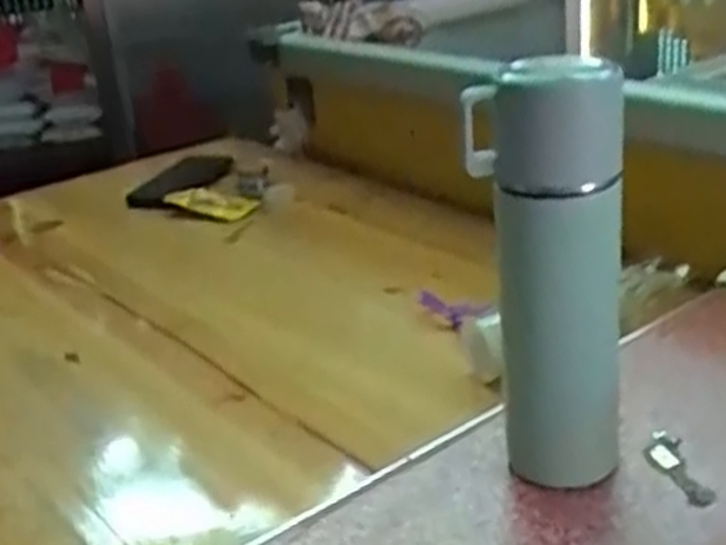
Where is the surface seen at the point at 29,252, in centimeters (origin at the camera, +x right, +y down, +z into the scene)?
(-41.1, -2.5, 114.8)

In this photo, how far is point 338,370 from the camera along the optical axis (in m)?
0.787

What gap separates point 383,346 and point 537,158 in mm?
354

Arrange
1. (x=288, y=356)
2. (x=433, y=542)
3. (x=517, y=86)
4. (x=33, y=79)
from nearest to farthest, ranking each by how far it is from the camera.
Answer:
1. (x=517, y=86)
2. (x=433, y=542)
3. (x=288, y=356)
4. (x=33, y=79)

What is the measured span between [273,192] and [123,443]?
45.8 centimetres

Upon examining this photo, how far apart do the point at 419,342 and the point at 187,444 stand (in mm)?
202

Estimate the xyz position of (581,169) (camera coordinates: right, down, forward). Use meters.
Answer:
(0.108, -0.051, 0.461)

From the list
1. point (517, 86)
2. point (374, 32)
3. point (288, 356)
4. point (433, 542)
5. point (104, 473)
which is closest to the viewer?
point (517, 86)

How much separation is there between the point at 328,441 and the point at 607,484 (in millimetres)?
238

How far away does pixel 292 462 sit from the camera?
0.702 metres

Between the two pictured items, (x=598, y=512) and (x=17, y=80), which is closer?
(x=598, y=512)

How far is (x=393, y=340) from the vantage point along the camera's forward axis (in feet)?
2.574

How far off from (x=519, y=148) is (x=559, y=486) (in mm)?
209

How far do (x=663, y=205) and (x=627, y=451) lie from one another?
12.44 inches

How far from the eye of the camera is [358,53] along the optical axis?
1.056 meters

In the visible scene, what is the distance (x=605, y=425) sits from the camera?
538mm

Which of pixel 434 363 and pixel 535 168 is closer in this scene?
pixel 535 168

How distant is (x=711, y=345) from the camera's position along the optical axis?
0.670 meters

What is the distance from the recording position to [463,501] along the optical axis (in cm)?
54.2

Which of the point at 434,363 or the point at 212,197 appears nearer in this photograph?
the point at 434,363

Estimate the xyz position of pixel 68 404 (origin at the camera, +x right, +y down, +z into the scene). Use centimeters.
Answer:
(-24.2, 10.9, 76.7)

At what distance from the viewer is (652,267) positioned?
0.753m

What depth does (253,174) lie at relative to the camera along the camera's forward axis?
1130 mm
